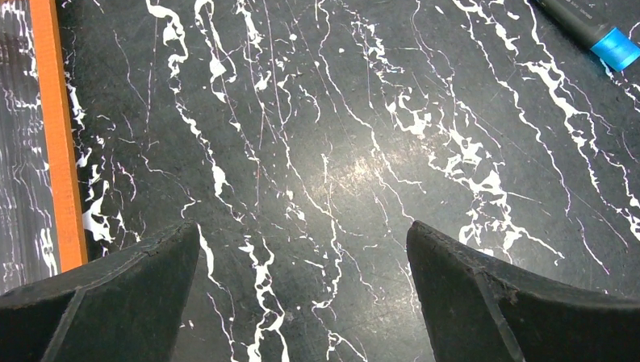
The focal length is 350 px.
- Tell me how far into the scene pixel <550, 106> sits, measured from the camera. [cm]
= 32.4
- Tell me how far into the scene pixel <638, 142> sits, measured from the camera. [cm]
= 31.8
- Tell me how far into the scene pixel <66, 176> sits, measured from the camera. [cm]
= 30.2
